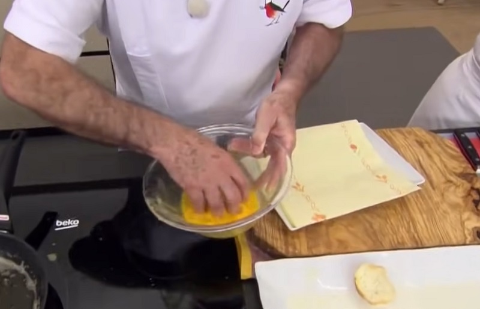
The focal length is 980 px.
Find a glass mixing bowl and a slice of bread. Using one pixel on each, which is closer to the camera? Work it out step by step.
Glass mixing bowl: at (252, 166), depth ≈ 162.5 cm
Slice of bread: at (374, 284), depth ≈ 144.7 cm
Comparison: 144.7 < 162.5
Closer to the camera: slice of bread
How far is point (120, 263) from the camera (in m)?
1.504
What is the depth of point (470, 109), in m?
2.035
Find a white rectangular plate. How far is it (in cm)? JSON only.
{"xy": [387, 159], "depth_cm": 172.4}
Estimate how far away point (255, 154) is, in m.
1.611
